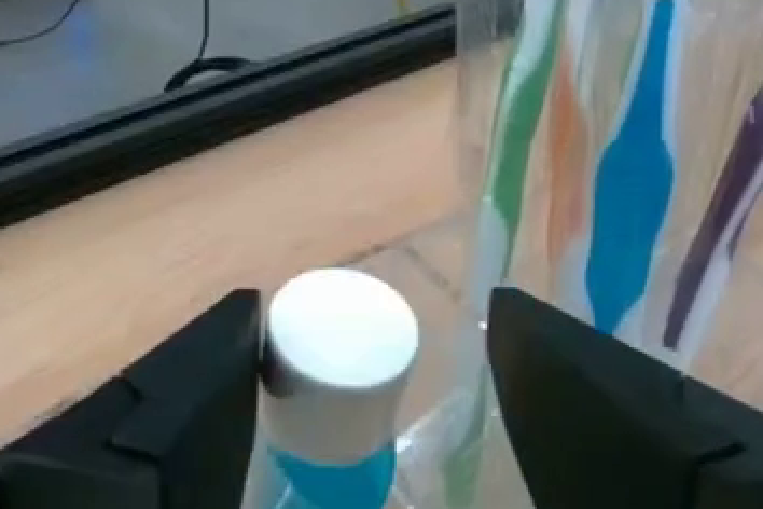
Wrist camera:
Prompt: Would the small blue bottle at pixel <341, 322> have to move rightward in the image to sit directly above or below the toothbrush at pixel <634, 175>? Format: JSON
Response: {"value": "yes"}

Prompt: If the toothbrush at pixel <634, 175> is to end up where the small blue bottle at pixel <341, 322> is now, must it go right or left in the camera view? Format: JSON
Response: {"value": "left"}

Prompt: Suppose the wrist-camera picture is spun 180 degrees. Of the toothbrush at pixel <634, 175> or the small blue bottle at pixel <341, 322>, which ends up closer to the image's top? Format: JSON
Response: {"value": "the small blue bottle"}

